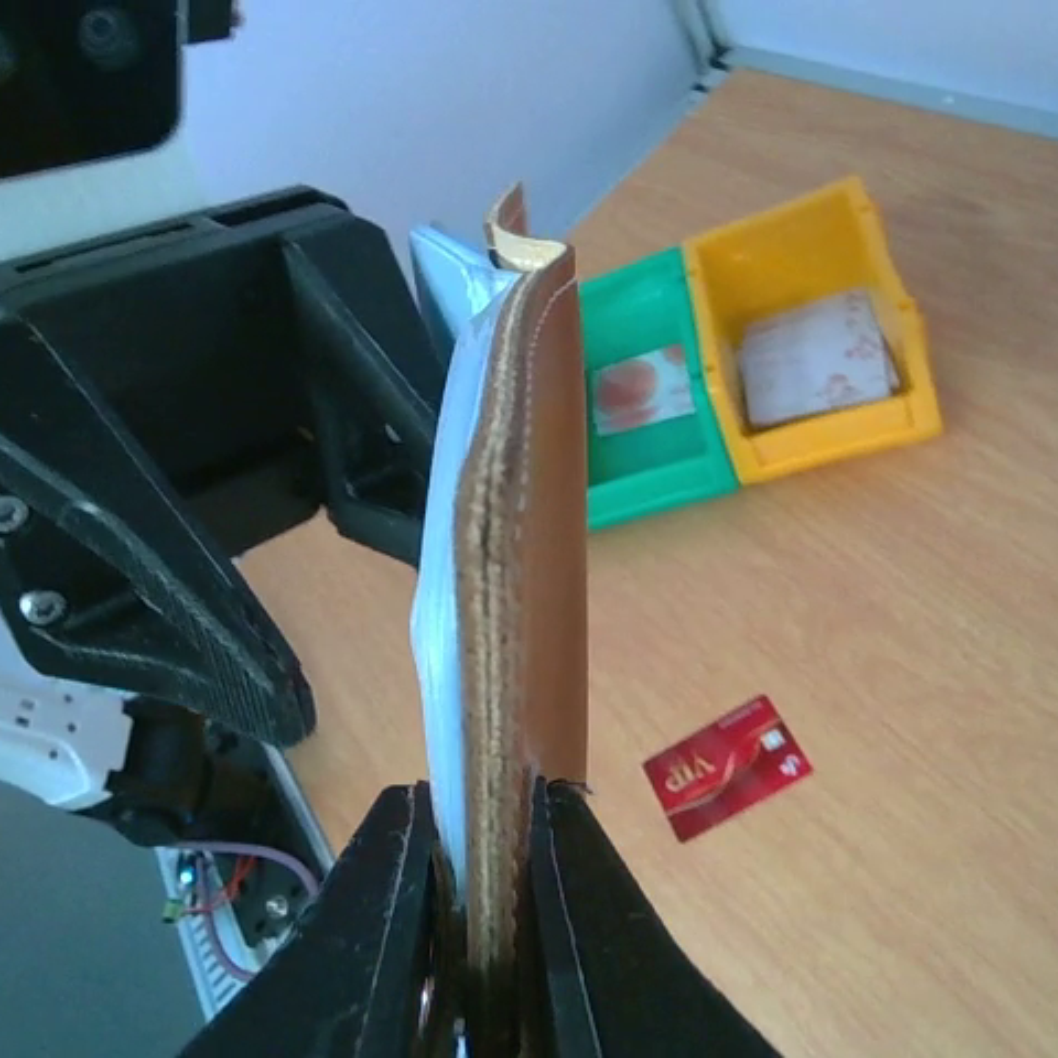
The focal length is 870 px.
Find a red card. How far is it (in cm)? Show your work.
Pixel: (730, 765)
Endpoints: (662, 801), (790, 732)
Apparent span = sqrt((790 - 662)**2 + (801 - 732)**2) = 145 px
Actual span ~ 8.3 cm
Distance from the camera = focal length * actual span / apparent span = 870 * 8.3 / 145 = 49.8 cm
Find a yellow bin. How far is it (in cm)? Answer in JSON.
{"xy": [814, 247], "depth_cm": 58.6}
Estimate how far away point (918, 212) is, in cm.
61.6
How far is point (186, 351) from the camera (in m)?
0.16
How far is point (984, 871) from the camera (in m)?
0.41
